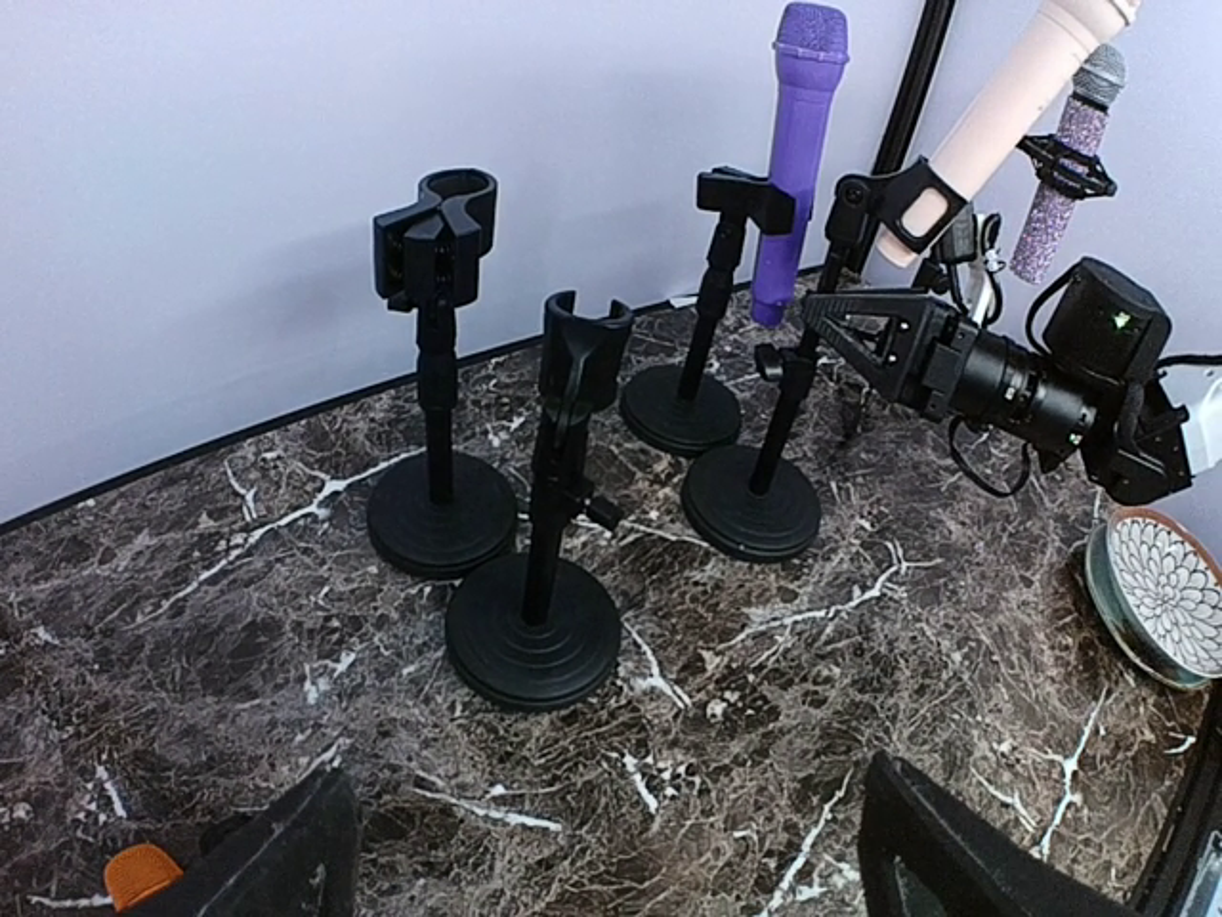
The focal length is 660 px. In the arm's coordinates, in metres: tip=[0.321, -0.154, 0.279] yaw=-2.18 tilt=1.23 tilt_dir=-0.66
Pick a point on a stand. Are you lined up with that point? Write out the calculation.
Stand: pixel (531, 621)
Going straight down, the gripper lands: below the image
Gap right in the image ≈ -0.011 m
Gap up in the image ≈ 0.184 m
Image right, in the arm's axes = (cos(yaw), sin(yaw)) = (cos(-2.18), sin(-2.18)) = (-0.572, -0.820)
Image up, in the arm's axes = (-sin(yaw), cos(yaw)) = (0.820, -0.572)
Move = gap right × image right + gap up × image up = -0.011 × (-0.572, -0.820) + 0.184 × (0.820, -0.572) = (0.157, -0.096) m
Goal = tip + move = (0.321, -0.154) + (0.157, -0.096) = (0.478, -0.250) m
Distance to move = √(0.157² + (-0.096)²) = 0.184 m
Lined up (within 0.02 m)? 0.184 ≥ 0.02, so no
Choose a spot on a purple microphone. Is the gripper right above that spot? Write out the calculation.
Purple microphone: pixel (812, 37)
Going straight down, the gripper lands: below the image
Gap right in the image ≈ 0.116 m
Gap up in the image ≈ 0.374 m
Image right, in the arm's axes = (cos(yaw), sin(yaw)) = (cos(-2.18), sin(-2.18)) = (-0.572, -0.820)
Image up, in the arm's axes = (-sin(yaw), cos(yaw)) = (0.820, -0.572)
Move = gap right × image right + gap up × image up = 0.116 × (-0.572, -0.820) + 0.374 × (0.820, -0.572) = (0.240, -0.309) m
Goal = tip + move = (0.321, -0.154) + (0.240, -0.309) = (0.561, -0.463) m
Distance to move = √(0.240² + (-0.309)²) = 0.391 m
Lined up (within 0.02 m)? 0.391 ≥ 0.02, so no
